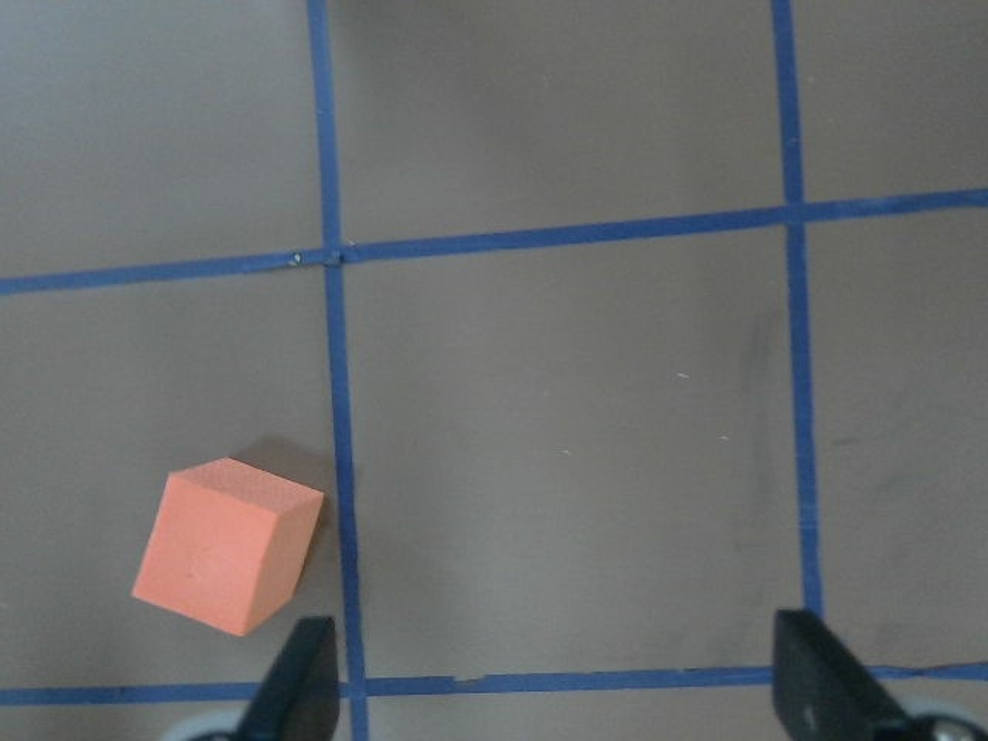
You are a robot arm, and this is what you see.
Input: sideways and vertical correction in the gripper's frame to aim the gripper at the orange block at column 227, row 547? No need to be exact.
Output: Left by 14 centimetres / down by 4 centimetres
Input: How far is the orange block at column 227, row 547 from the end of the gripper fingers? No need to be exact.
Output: Around 22 centimetres
